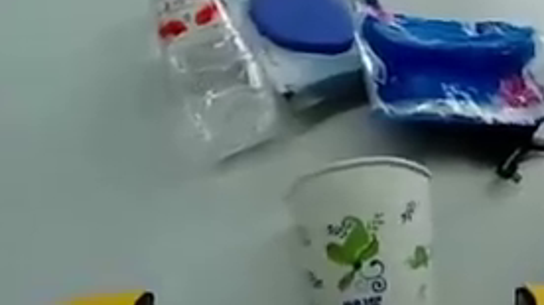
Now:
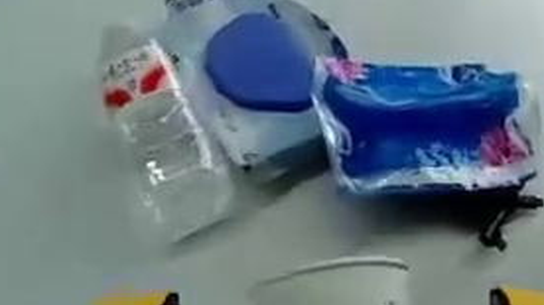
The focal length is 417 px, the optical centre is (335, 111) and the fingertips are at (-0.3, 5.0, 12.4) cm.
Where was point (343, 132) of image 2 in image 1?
[379, 64]
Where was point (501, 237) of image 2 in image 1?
[516, 171]
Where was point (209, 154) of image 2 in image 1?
[258, 76]
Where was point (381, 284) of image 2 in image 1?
[404, 184]
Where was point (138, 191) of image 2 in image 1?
[188, 113]
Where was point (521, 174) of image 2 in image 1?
[536, 115]
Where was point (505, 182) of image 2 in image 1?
[521, 121]
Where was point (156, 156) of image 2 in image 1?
[208, 78]
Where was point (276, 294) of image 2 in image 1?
[310, 190]
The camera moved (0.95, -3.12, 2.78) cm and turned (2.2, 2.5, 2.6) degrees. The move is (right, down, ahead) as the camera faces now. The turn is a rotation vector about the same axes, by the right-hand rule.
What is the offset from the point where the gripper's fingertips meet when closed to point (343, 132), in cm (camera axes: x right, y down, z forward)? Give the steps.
In image 1: (379, 64)
Lens distortion: small
Without the rotation = (379, 64) rotated by (-2.2, -2.5, -2.6) degrees = (359, 79)
Shift in y = 79 - 132 = -53 px
Pixels from centre = 79 - 111 = -32 px
Depth = (focal length × move down - pixels from centre × move ahead) / shift = (417 × (-3.12) - (-32) × 2.78) / (-53) = (-1301.04 - (-88.96)) / (-53) = -1212.08 / (-53) = 22.9 cm
Right of the camera = (x - centre x) × depth / focal length = (343 - 335) × 22.9 / 417 = 0.4 cm
Down from the camera = (y - centre y) × depth / focal length = (132 - 111) × 22.9 / 417 = 1.2 cm
Offset = (right, down, depth) - fingertips = (0.4, 1.2, 22.9) - (-0.3, 5.0, 12.4) = (0.7, -3.8, 10.5) cm
Would the fingertips close on that exact spot? no
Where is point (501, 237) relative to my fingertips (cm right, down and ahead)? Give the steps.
In image 1: (516, 171)
Lens distortion: too large to triangulate
Depth ≈ 22.6 cm
Right of the camera ≈ 9.8 cm
Down from the camera ≈ 7.5 cm
Offset = (right, down, depth) - fingertips = (9.8, 7.5, 22.6) - (-0.3, 5.0, 12.4) = (10.1, 2.5, 10.2) cm
Would the fingertips close on that exact spot? no
